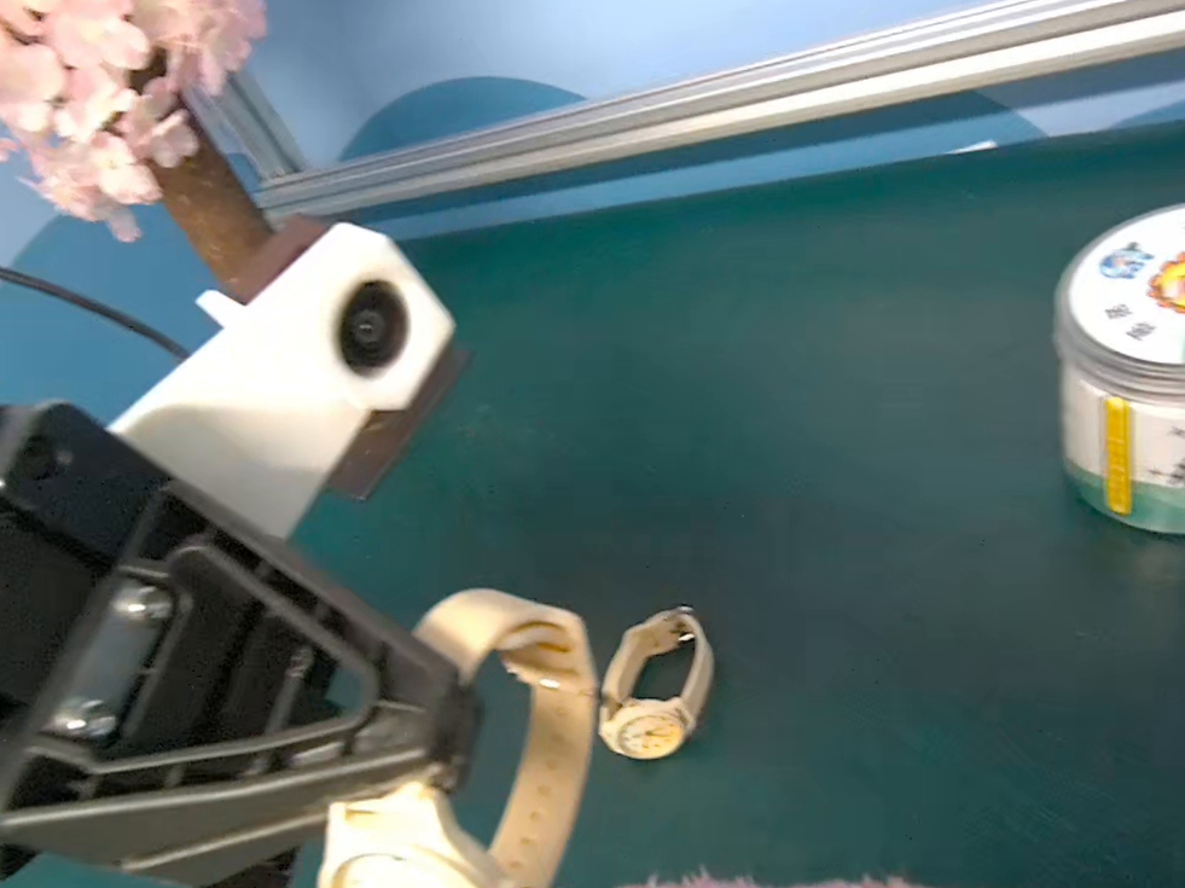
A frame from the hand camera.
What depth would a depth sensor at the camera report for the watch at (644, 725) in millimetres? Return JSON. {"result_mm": 367}
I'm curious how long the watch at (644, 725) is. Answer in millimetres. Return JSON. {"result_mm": 75}
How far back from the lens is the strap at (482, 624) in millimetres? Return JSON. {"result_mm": 136}
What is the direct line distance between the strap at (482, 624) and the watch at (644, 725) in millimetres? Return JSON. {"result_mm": 246}
